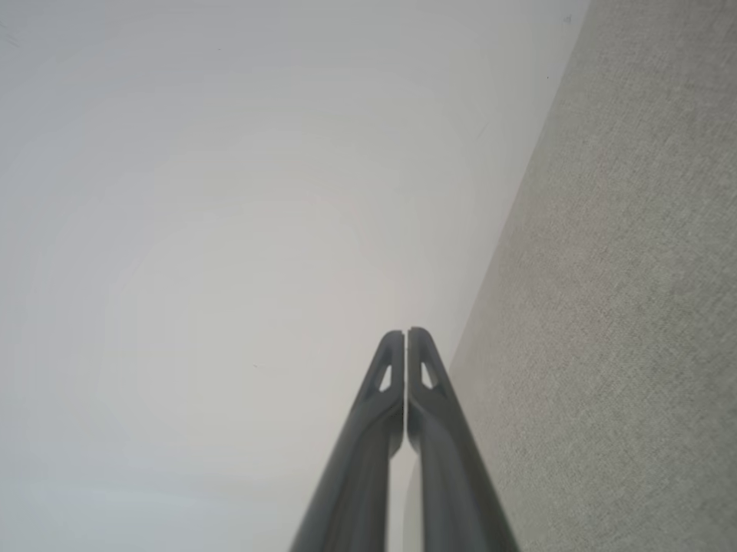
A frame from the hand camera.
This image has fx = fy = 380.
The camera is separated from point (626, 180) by 21.2 centimetres.
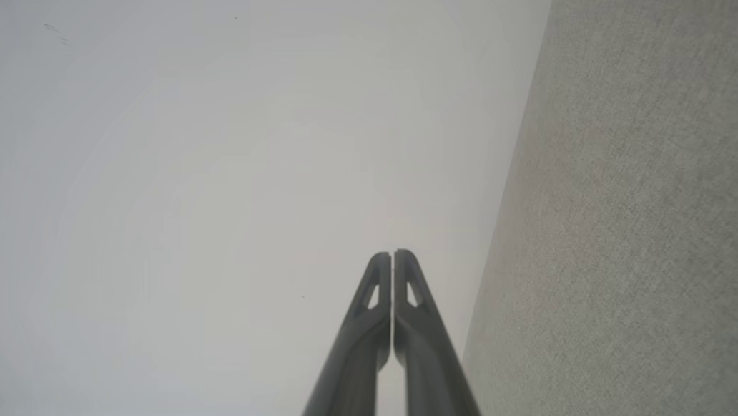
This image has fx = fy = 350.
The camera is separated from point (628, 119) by 20.1 centimetres.
